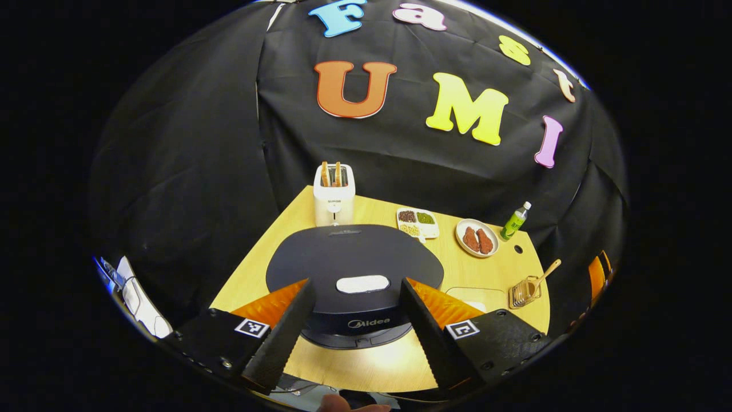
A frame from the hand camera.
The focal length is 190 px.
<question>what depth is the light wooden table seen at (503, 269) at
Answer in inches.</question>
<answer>18.4 inches, roughly.</answer>
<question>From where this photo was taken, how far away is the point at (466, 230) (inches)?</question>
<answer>Approximately 24.0 inches.</answer>
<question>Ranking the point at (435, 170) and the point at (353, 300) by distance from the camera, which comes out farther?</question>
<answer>The point at (435, 170), it's more distant.</answer>
